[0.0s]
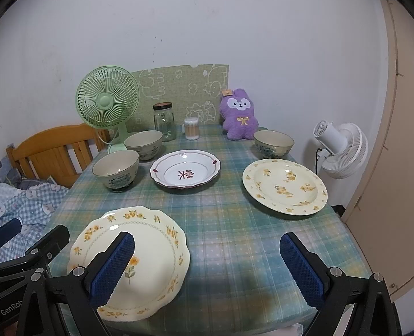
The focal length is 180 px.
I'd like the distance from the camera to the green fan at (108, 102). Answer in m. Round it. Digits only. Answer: 0.44
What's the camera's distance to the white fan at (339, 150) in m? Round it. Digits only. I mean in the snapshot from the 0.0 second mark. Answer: 0.62
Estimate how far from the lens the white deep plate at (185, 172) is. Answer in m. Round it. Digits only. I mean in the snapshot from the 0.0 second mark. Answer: 0.46
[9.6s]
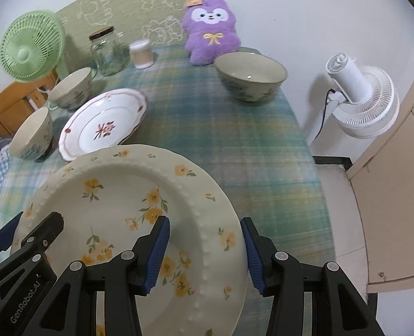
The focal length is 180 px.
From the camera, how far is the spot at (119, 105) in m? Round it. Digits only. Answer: 0.30
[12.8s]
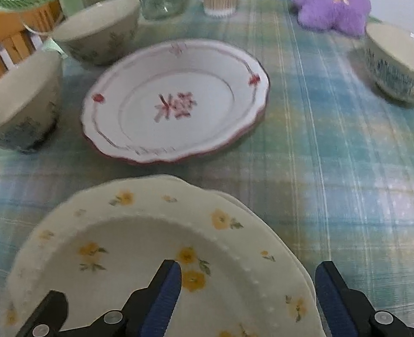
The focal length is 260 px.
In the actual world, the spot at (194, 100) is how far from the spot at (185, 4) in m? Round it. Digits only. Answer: 0.28
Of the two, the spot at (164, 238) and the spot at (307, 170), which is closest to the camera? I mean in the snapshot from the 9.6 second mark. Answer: spot at (164, 238)
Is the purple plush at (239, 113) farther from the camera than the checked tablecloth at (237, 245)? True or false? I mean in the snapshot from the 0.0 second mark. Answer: true
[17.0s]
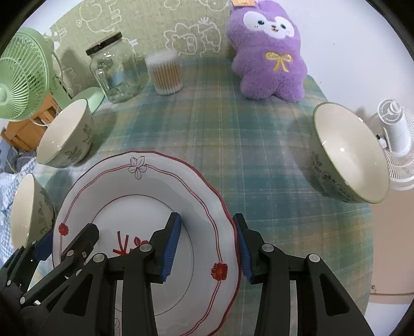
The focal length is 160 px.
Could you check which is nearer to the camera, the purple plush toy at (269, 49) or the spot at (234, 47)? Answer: purple plush toy at (269, 49)
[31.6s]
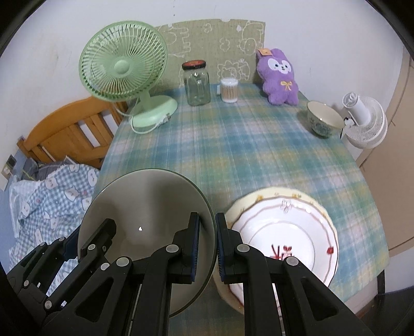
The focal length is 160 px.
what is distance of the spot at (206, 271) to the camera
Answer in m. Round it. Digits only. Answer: 0.09
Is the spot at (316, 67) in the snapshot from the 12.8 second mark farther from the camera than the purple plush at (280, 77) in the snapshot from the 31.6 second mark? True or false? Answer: false
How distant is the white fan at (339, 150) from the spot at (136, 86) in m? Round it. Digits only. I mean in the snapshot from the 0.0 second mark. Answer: 0.83
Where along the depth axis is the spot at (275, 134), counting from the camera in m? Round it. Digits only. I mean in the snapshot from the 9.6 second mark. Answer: 0.26
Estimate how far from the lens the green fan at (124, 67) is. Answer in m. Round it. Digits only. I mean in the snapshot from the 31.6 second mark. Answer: 0.25
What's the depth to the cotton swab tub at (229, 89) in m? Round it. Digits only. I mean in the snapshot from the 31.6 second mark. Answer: 0.43
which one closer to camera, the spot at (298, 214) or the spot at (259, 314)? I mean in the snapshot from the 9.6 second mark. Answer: spot at (259, 314)
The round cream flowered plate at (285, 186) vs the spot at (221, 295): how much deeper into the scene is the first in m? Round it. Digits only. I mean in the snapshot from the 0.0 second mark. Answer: 0.20
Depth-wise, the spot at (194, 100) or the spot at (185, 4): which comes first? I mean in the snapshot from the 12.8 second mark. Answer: spot at (194, 100)
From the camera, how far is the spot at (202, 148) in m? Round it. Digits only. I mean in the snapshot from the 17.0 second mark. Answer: 0.20
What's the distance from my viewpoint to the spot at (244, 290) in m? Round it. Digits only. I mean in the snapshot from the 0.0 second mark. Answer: 0.20
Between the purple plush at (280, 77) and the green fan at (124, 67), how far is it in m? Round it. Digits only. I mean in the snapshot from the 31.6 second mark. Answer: 0.45
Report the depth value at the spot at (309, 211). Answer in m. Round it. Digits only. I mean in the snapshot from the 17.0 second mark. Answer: 0.15
